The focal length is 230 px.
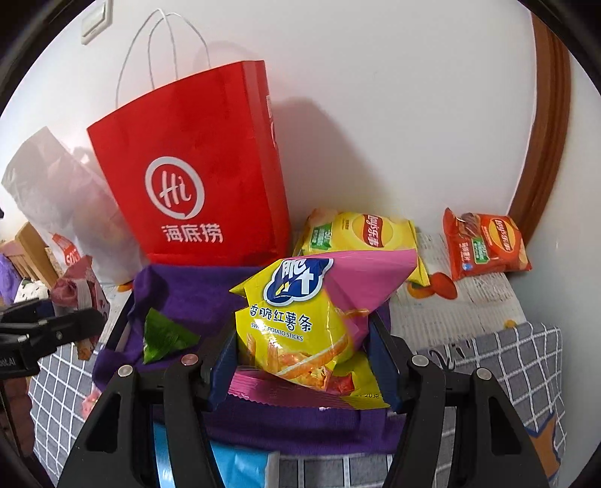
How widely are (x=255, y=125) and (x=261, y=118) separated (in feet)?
0.07

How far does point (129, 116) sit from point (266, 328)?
248 mm

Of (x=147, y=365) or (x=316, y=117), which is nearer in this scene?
(x=147, y=365)

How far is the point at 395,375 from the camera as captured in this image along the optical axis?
68 mm

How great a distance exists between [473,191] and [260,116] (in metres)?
0.37

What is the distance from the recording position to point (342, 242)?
0.982 ft

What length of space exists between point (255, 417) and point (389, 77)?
42.9 centimetres

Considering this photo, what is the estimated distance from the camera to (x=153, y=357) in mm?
212

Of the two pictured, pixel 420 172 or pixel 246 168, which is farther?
pixel 420 172

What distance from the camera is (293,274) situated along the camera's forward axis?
95 mm

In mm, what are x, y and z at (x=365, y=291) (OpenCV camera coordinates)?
(25, 15, 93)

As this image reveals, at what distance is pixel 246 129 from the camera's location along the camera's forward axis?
0.559 feet

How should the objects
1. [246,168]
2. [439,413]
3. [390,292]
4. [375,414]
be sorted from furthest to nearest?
1. [246,168]
2. [375,414]
3. [390,292]
4. [439,413]

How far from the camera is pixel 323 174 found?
332 millimetres

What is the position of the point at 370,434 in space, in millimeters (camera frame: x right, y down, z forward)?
(54, 147, 143)

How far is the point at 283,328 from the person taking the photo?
3.31 inches

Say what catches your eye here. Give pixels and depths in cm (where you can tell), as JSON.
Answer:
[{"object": "purple cloth", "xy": [195, 293], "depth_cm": 29.9}, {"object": "orange chip bag", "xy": [486, 246], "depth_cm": 28.4}, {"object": "yellow chip bag", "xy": [370, 237], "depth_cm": 30.5}, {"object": "green wrapper", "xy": [167, 336], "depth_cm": 21.1}, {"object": "grid-pattern cloth", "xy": [507, 360]}]

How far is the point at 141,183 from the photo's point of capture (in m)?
0.21
